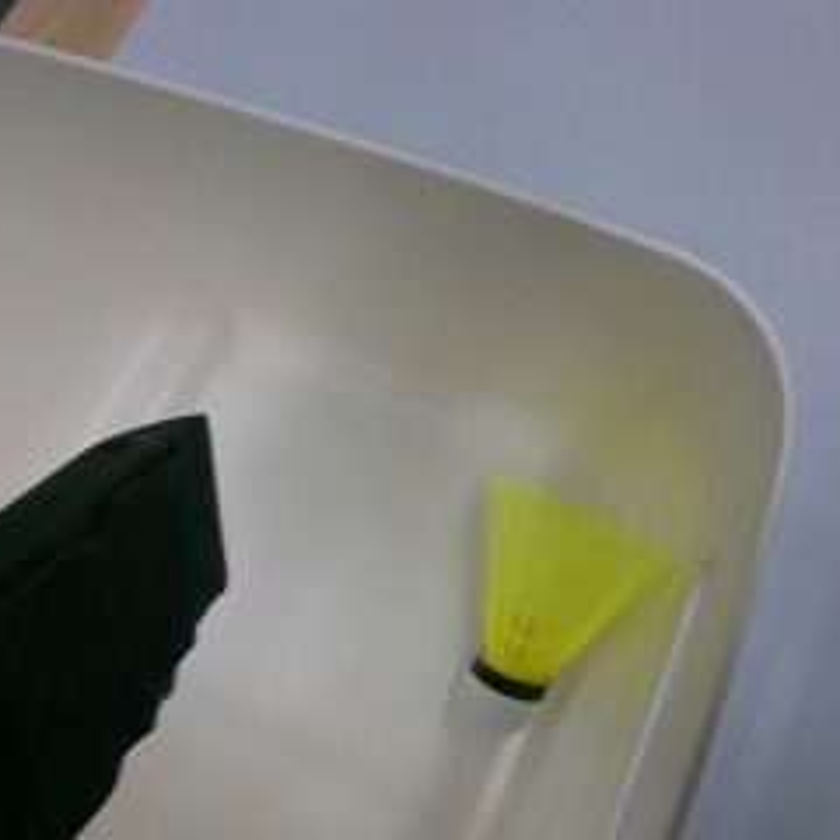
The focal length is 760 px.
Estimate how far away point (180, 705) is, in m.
0.279
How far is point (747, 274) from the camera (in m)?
0.313
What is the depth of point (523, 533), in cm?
27.9
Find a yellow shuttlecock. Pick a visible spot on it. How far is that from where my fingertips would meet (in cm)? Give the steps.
Where the fingertips would meet: at (583, 471), depth ≈ 11.4 cm
Yellow shuttlecock: at (572, 568), depth ≈ 27.1 cm
Forward = object depth − fingertip depth = 27.1 − 11.4 = 15.7 cm
Right of the fingertips ≈ 1.0 cm
Down from the fingertips ≈ 4.5 cm
Total distance = √(forward² + right² + down²) = √(15.7² + 1.0² + 4.5²) = 16.4 cm
